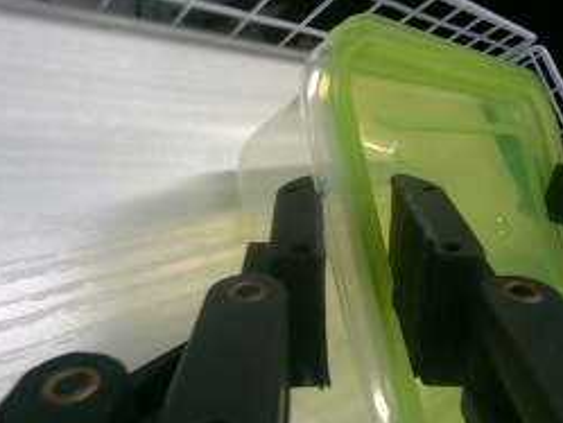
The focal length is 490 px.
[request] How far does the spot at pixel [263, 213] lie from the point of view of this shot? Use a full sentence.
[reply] In this image, the depth of the spot at pixel [263, 213] is roughly 6.2 in.
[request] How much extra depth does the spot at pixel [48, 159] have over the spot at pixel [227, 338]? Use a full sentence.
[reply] How much farther the spot at pixel [48, 159] is than the spot at pixel [227, 338] from the camera: 2.6 in.
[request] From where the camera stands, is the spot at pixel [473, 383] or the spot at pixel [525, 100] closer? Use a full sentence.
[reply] Of the spot at pixel [473, 383] and the spot at pixel [525, 100], nearest the camera position is the spot at pixel [473, 383].
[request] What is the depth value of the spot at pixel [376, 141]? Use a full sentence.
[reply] The camera depth at the spot at pixel [376, 141] is 6.4 in.
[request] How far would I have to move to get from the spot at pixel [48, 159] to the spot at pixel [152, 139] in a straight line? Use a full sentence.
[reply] The Euclidean distance from the spot at pixel [48, 159] to the spot at pixel [152, 139] measures 1.2 in.
